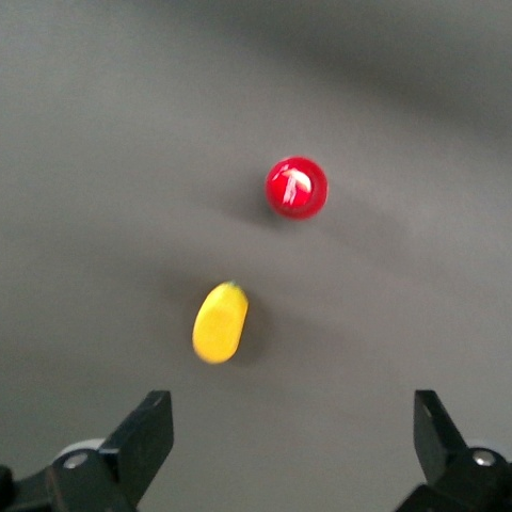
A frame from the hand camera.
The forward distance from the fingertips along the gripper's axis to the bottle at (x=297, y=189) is 172mm.
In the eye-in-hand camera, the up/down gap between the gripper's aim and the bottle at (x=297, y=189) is 84mm up.
